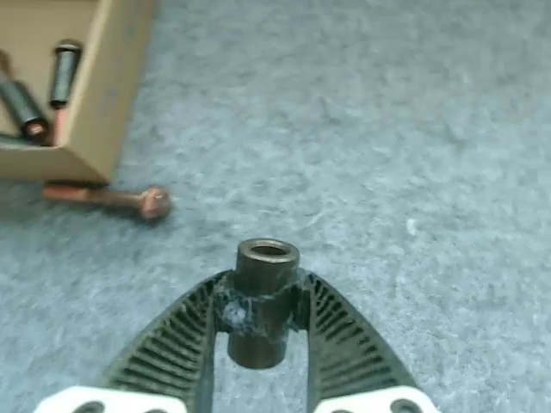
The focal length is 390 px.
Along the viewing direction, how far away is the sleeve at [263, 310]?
Estimated at 4.1 inches.
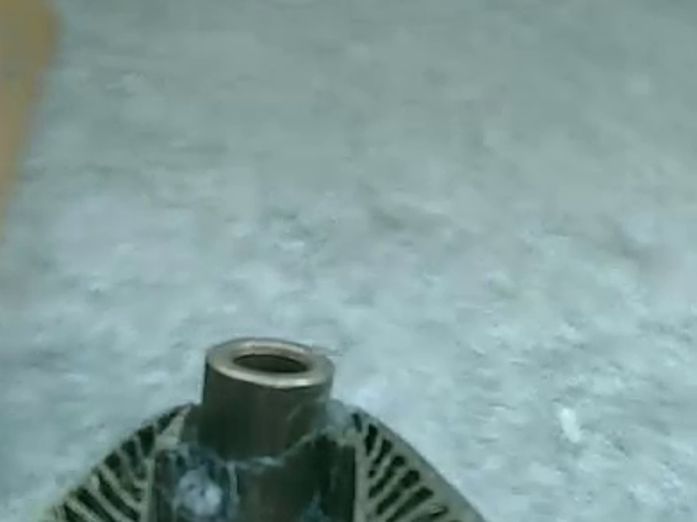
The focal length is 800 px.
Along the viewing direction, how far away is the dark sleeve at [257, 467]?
Estimated at 4.1 inches.
